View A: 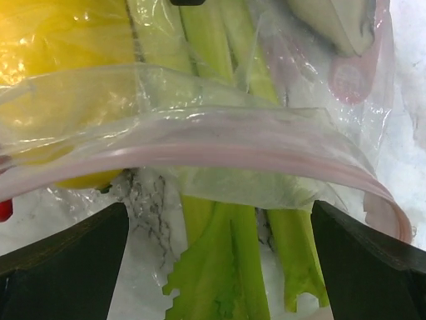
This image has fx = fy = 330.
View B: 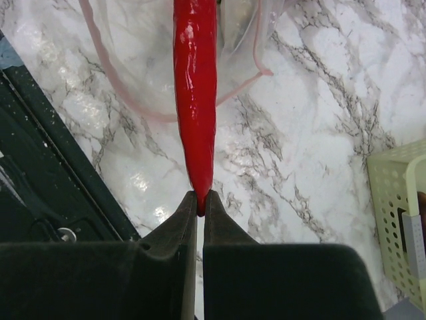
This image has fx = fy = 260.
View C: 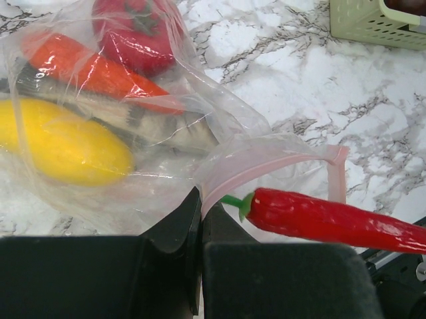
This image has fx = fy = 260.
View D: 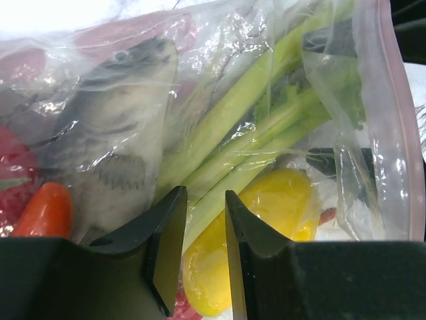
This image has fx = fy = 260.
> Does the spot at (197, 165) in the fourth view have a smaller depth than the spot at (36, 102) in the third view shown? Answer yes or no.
yes
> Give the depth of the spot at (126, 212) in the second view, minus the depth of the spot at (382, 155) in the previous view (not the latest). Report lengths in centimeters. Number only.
-6.9
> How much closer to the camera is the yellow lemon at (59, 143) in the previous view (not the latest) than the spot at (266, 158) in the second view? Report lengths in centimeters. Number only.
11.3
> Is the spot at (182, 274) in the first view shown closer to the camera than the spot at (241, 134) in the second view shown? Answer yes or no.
yes
